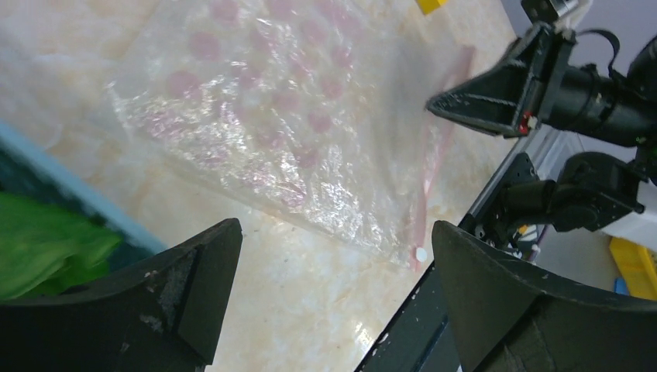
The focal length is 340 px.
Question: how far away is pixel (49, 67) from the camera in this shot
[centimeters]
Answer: In camera coordinates, pixel (49, 67) has a depth of 22.0cm.

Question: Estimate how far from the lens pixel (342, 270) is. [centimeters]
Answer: From where the picture was taken, pixel (342, 270) is about 33.3cm away.

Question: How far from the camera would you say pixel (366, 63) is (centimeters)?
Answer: The distance between the lens and pixel (366, 63) is 37.9cm.

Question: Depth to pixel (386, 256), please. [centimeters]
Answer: The distance between the lens and pixel (386, 256) is 36.6cm.

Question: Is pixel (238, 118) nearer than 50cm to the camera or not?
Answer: yes

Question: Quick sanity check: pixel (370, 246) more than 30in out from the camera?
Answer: no

